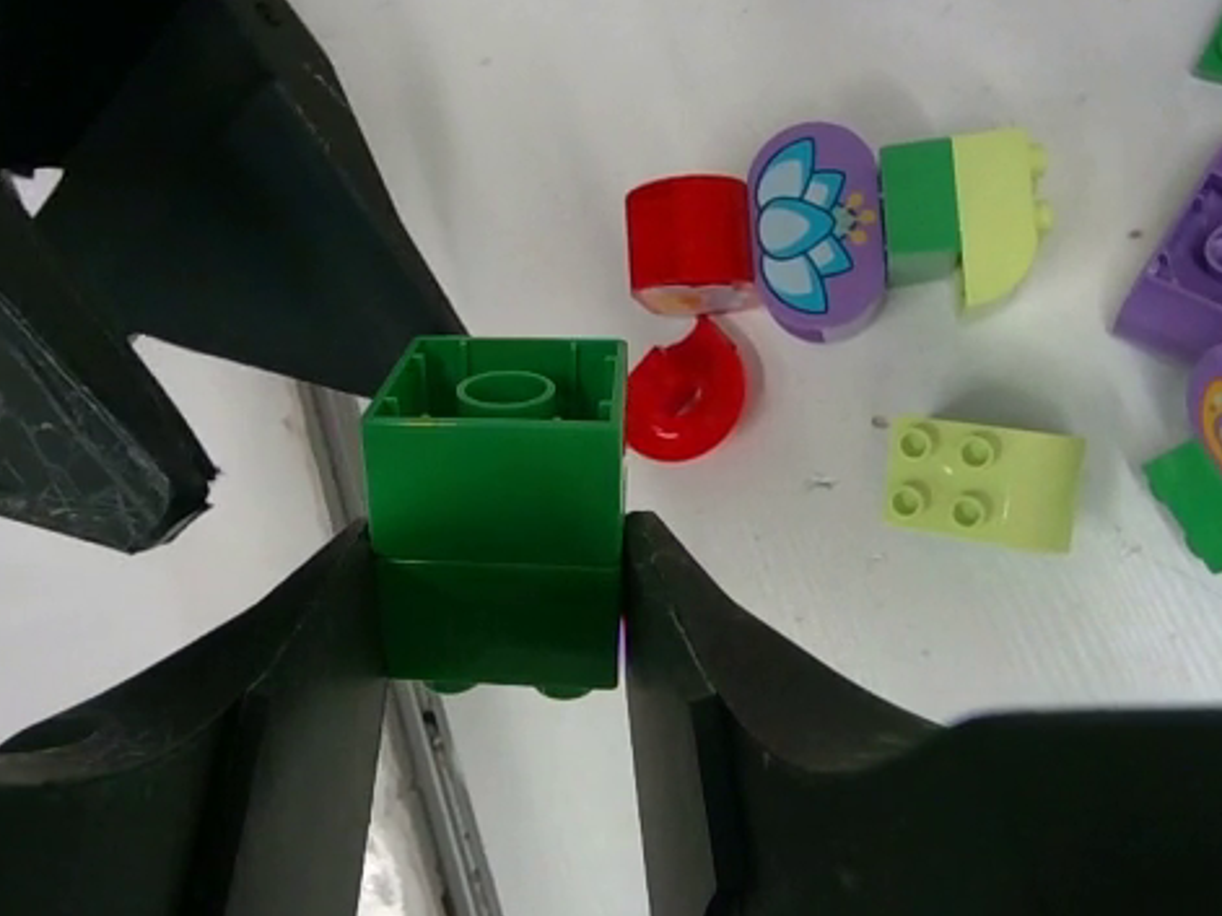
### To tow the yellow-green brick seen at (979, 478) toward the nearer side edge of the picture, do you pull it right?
yes

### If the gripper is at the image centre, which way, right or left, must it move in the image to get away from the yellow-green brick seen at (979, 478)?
left

